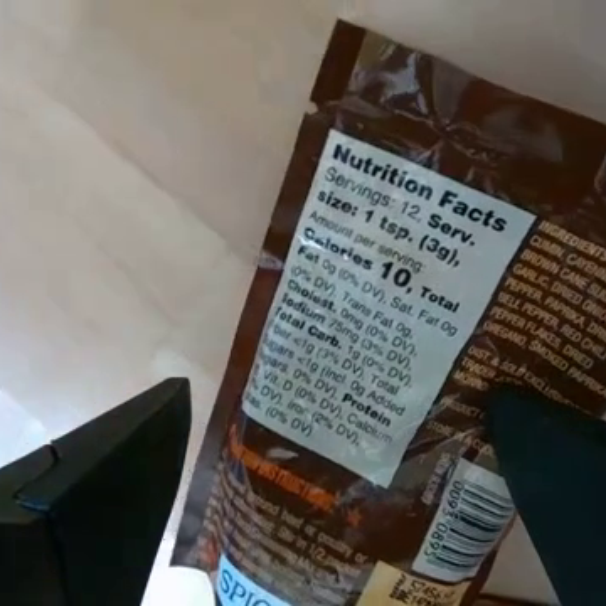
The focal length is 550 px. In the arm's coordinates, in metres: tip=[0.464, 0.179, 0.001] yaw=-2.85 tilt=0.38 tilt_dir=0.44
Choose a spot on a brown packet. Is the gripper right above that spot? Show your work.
Brown packet: pixel (421, 337)
Going straight down, the gripper lands at: (339, 403)
Offset right in the image ~ 0.014 m
Offset up in the image ~ 0.017 m
Image right, in the arm's axes = (cos(yaw), sin(yaw)) = (cos(-2.85), sin(-2.85)) = (-0.958, -0.287)
Image up, in the arm's axes = (-sin(yaw), cos(yaw)) = (0.287, -0.958)
Move = offset right * image right + offset up * image up = 0.014 * (-0.958, -0.287) + 0.017 * (0.287, -0.958) = (-0.009, -0.020) m
New position = tip + move = (0.464, 0.179) + (-0.009, -0.020) = (0.455, 0.159) m
Length of the move = sqrt((-0.009)**2 + (-0.020)**2) = 0.022 m
Lined up (within 0.02 m)? 0.022 >= 0.02, so no
